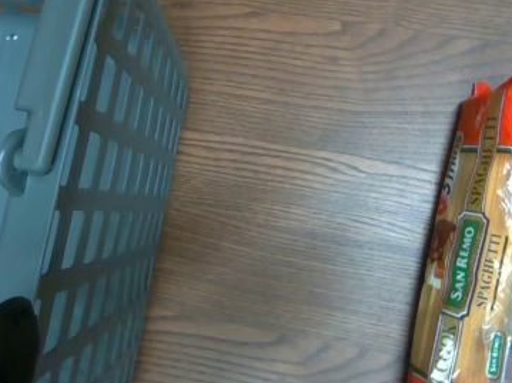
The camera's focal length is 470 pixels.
Q1. Would you say the basket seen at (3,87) is less than 900 mm from the gripper's fingertips?
A1. yes

